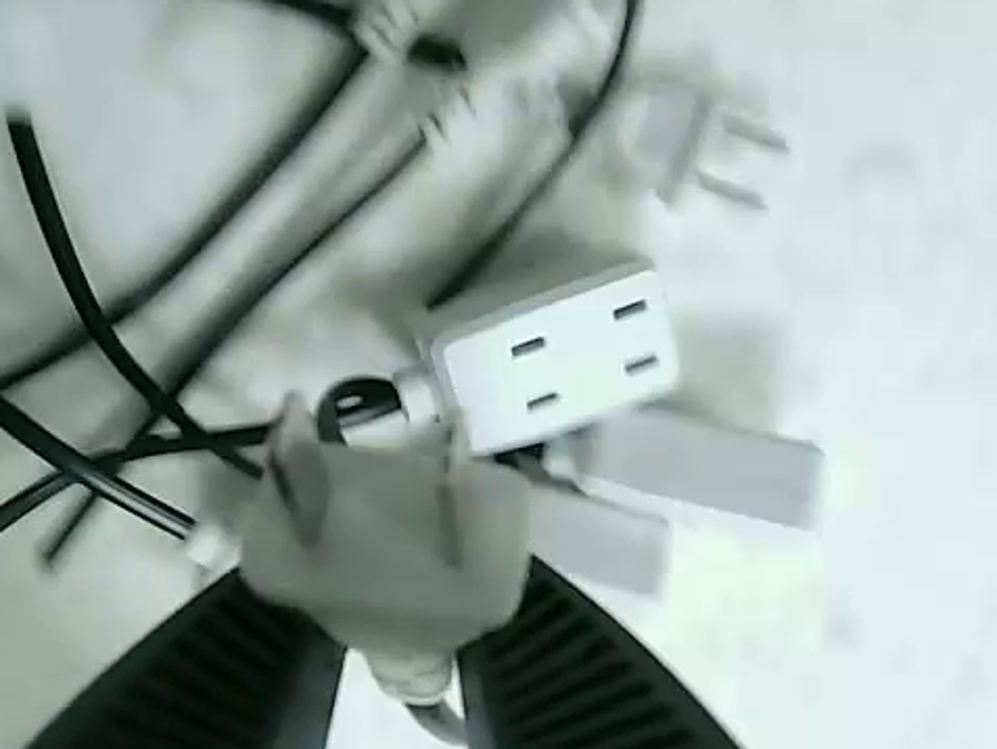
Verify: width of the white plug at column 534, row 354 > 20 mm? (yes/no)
yes
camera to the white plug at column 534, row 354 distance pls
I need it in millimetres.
190 mm
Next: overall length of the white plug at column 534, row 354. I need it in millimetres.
56 mm
